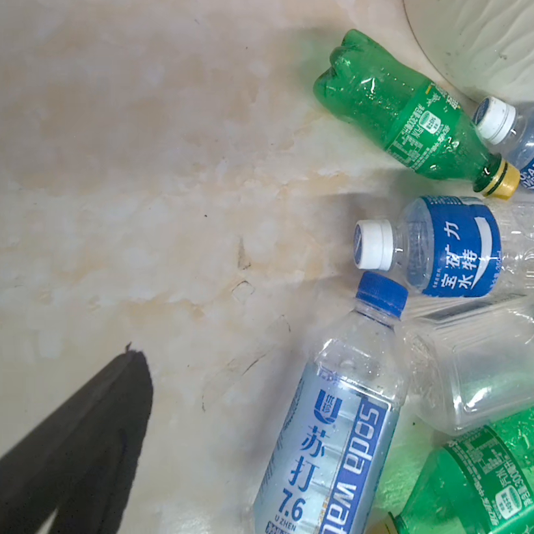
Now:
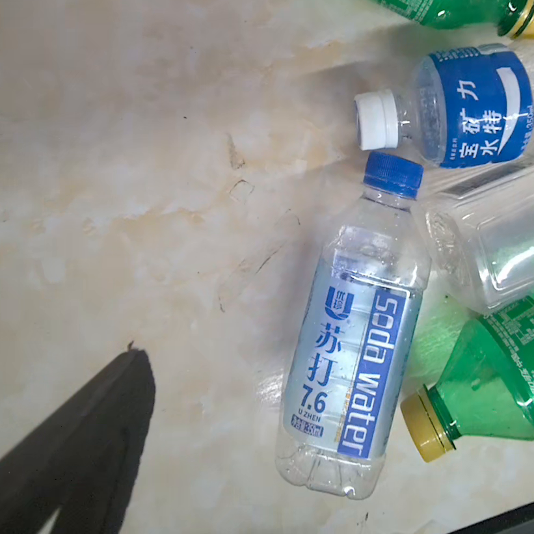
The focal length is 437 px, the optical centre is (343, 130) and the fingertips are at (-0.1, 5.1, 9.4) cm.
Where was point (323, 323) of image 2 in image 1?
[310, 426]
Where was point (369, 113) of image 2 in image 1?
[370, 236]
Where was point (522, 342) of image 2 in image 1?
[484, 471]
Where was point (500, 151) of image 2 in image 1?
[473, 286]
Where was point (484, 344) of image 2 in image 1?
[447, 475]
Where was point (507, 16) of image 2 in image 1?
[482, 177]
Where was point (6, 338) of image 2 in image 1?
out of view
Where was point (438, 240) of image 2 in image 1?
[414, 363]
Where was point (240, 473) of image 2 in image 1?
out of view
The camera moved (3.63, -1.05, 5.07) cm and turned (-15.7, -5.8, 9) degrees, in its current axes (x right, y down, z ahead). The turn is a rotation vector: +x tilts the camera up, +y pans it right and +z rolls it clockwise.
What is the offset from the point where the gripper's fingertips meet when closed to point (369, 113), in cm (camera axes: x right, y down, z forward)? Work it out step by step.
In image 1: (370, 236)
Lens distortion: small
With the camera's turn undone = (370, 236) rotated by (15.7, 5.8, -9) degrees = (420, 106)
Shift in x = 420 - 369 = 51 px
Pixels from centre = 420 - 343 = 77 px
Depth = (focal length × move right - pixels from centre × move ahead) / shift = (437 × 3.63 - 77 × 5.07) / 51 = (1586.31 - 390.39) / 51 = 1195.92 / 51 = 23.4 cm
Right of the camera = (x - centre x) × depth / focal length = (369 - 343) × 23.4 / 437 = 1.4 cm
Down from the camera = (y - centre y) × depth / focal length = (113 - 130) × 23.4 / 437 = -0.9 cm
Offset = (right, down, depth) - fingertips = (1.4, -0.9, 23.4) - (-0.1, 5.1, 9.4) = (1.5, -6.0, 14.0) cm
Would the fingertips close on that exact spot? no
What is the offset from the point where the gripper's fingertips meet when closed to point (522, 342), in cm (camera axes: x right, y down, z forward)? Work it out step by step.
In image 1: (484, 471)
Lens distortion: small, but non-square pixels can throw off triangulation
Estimated depth ≈ 23.0 cm
Right of the camera ≈ 9.5 cm
Down from the camera ≈ 10.5 cm
Offset = (right, down, depth) - fingertips = (9.5, 10.5, 23.0) - (-0.1, 5.1, 9.4) = (9.6, 5.4, 13.6) cm
Would the fingertips close on that exact spot? no
